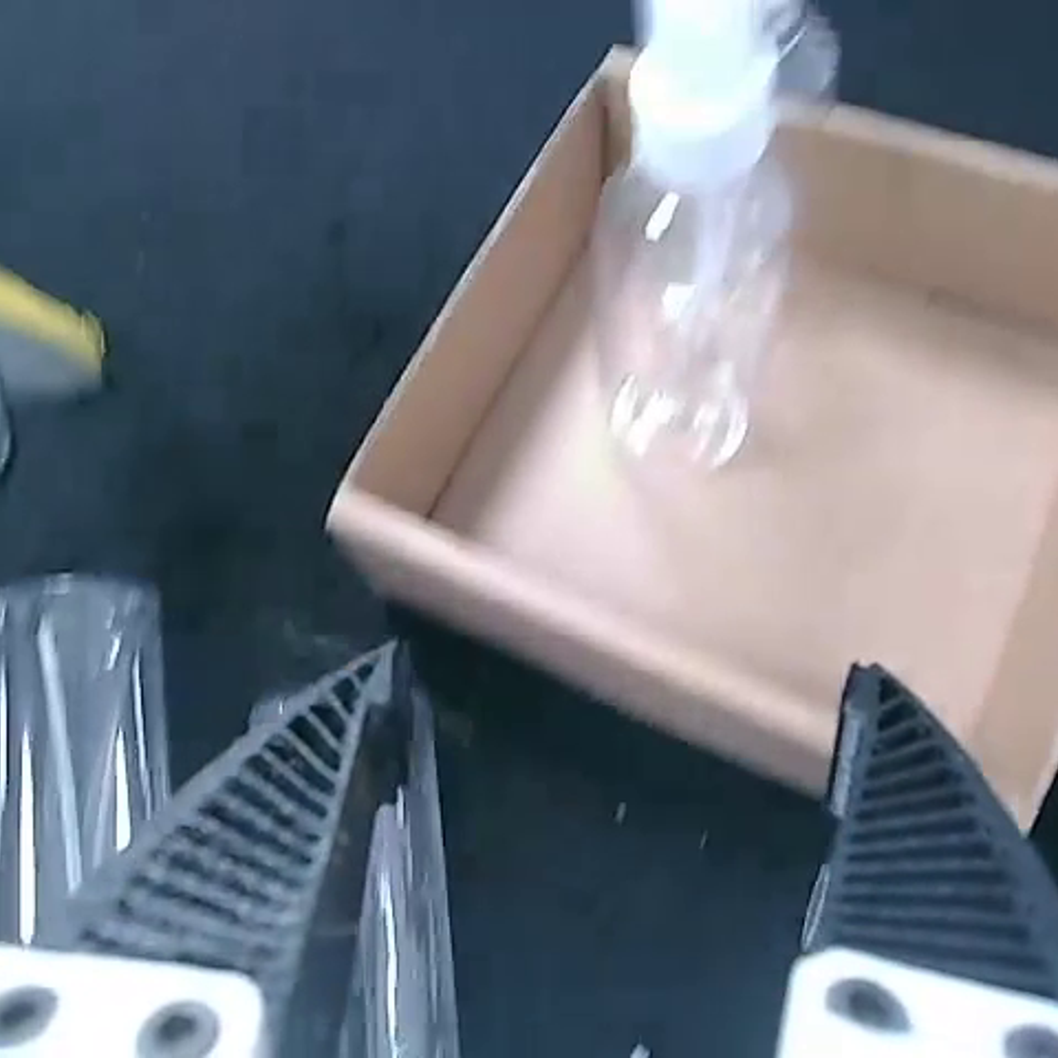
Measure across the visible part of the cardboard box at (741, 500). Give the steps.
Actual size ≈ 15.7 cm
Edge pixels: (663, 728), (875, 115)
Size in the image = √((875 - 663)² + (728 - 115)²) = 649 px
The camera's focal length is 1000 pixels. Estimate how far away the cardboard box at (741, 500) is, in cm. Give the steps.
Depth = focal length × actual size / size in the image = 1000 × 15.7 / 649 = 24.2 cm
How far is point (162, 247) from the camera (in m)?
0.311
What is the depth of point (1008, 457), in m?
0.254
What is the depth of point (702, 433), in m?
0.260
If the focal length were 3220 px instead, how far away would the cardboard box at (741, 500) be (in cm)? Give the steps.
Depth = focal length × actual size / size in the image = 3220 × 15.7 / 649 = 77.9 cm
